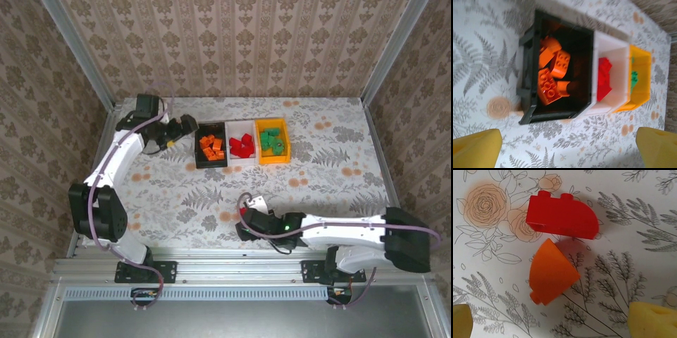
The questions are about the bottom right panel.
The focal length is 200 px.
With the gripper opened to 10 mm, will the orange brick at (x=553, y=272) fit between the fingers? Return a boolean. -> False
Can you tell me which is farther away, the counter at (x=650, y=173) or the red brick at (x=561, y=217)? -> counter
